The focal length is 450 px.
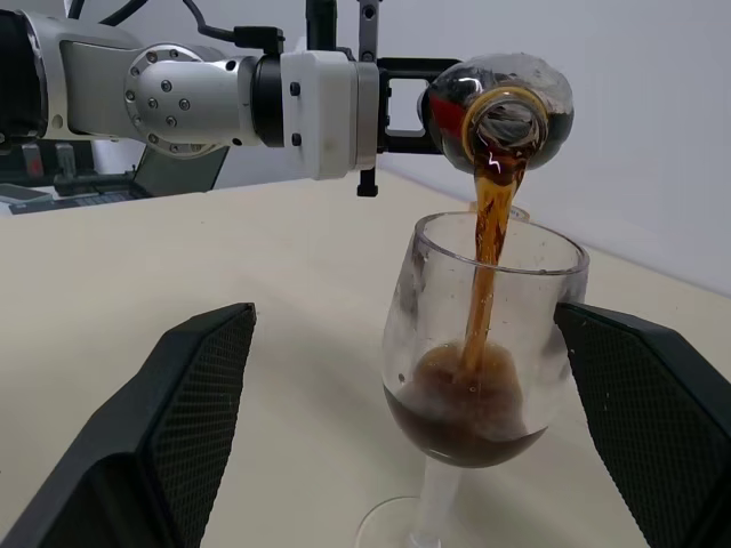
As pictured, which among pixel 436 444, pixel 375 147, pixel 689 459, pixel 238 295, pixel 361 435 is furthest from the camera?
pixel 238 295

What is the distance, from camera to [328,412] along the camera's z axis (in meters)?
0.29

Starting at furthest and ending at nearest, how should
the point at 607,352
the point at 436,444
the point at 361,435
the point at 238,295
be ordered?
1. the point at 238,295
2. the point at 361,435
3. the point at 436,444
4. the point at 607,352

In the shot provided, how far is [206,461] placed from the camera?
0.239ft

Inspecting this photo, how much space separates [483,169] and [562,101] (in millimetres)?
33

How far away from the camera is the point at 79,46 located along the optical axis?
217mm

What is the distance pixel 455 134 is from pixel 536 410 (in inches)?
3.95

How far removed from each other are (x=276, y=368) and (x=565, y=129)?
0.797ft

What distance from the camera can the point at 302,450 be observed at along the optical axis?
26.1 cm

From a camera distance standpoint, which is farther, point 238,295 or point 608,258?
point 608,258

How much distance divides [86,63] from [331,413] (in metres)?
0.24

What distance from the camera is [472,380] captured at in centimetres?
14.1

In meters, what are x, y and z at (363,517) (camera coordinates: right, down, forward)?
(0.001, 0.124, 0.228)

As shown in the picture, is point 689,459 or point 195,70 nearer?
point 689,459

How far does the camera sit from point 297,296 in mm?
417

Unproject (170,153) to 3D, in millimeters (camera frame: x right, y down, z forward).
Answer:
(-103, -65, 242)

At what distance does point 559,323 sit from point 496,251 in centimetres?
6.0

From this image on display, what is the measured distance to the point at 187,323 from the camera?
0.08m

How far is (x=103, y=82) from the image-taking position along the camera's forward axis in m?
0.22

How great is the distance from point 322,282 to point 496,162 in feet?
1.00

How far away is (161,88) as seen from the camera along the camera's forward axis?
0.22m

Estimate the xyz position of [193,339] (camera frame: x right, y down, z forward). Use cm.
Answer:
(-2.8, 1.1, 7.4)
